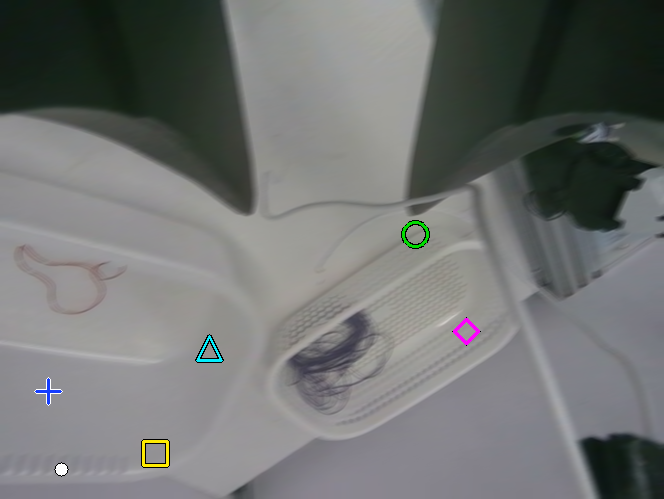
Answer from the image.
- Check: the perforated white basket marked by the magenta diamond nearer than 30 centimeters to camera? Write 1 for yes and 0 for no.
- 0
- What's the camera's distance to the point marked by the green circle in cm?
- 55.9 centimeters
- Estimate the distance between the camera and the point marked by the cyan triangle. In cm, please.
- 50.7 centimeters
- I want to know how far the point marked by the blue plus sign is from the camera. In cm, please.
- 46.6 centimeters
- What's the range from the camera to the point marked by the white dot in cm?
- 41.8 centimeters
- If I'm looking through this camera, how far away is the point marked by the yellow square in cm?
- 46.4 centimeters
